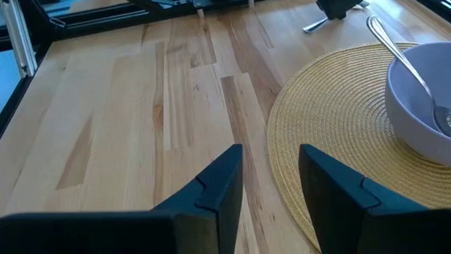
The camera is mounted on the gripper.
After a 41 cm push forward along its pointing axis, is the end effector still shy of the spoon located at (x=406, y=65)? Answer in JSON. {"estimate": false}
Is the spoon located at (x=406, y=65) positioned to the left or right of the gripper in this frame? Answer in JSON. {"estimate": "right"}
